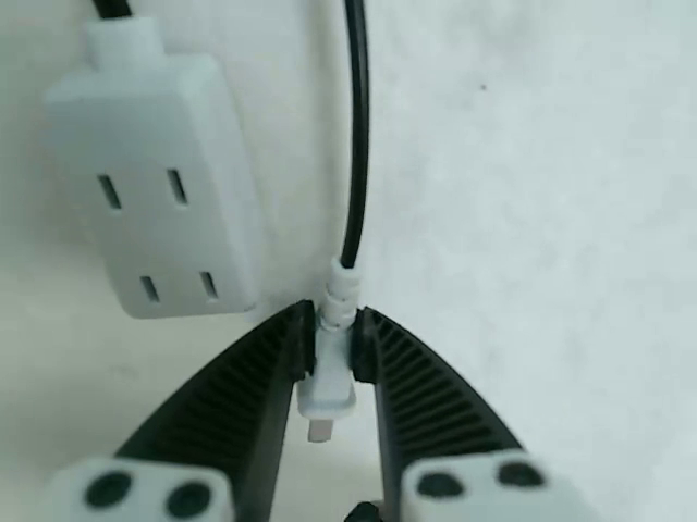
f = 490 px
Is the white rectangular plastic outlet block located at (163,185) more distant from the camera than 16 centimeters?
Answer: No
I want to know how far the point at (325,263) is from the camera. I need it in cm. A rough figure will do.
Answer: 13 centimeters
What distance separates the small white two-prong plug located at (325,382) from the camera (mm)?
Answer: 130 millimeters
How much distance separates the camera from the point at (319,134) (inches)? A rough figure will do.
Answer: 4 inches
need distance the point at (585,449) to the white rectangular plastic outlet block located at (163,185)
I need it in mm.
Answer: 160 millimeters
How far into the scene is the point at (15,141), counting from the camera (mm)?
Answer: 103 millimeters
